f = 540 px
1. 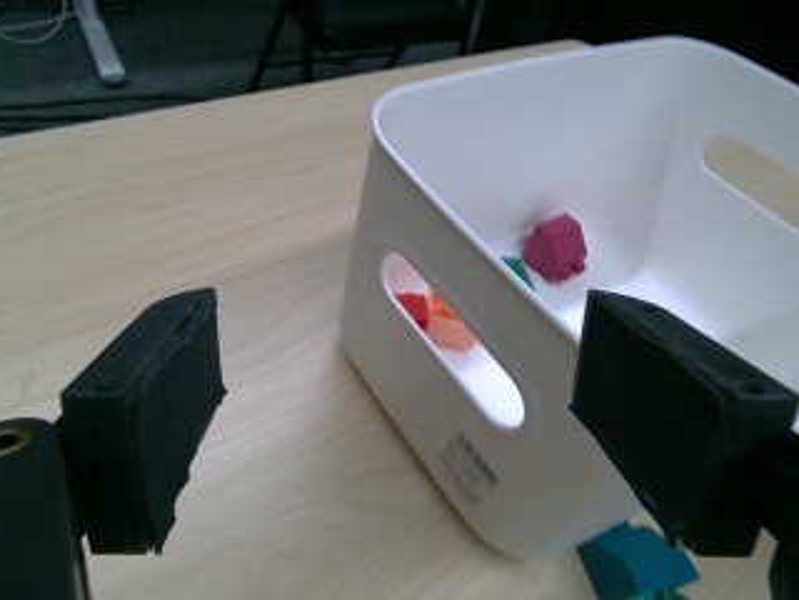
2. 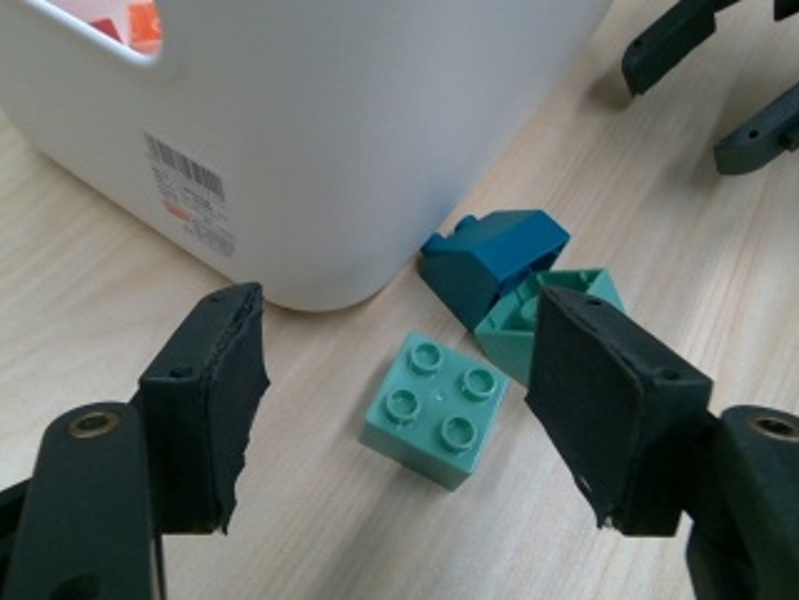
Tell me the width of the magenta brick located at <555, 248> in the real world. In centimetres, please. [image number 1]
around 3.9 centimetres
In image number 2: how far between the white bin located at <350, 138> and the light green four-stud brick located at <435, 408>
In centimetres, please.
around 7.7 centimetres
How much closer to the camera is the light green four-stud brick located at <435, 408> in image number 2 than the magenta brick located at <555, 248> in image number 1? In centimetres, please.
21.5 centimetres
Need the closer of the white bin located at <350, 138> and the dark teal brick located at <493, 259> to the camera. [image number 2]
the white bin
